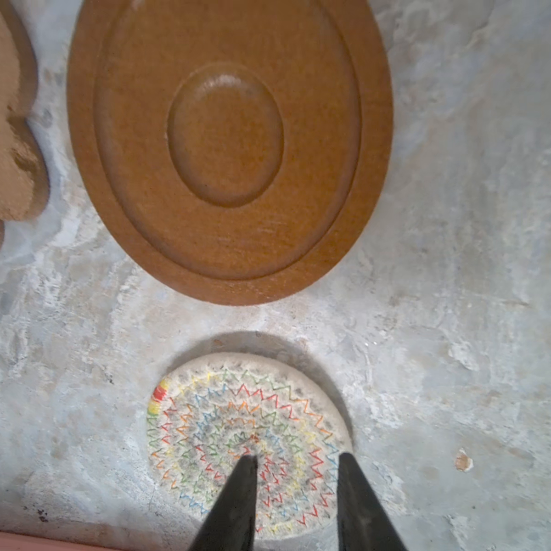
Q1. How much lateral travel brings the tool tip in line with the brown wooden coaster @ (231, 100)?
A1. Left: 1.8 cm

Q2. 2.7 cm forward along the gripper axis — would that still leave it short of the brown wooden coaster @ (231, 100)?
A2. Yes

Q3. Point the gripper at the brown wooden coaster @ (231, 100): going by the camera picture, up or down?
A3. Up

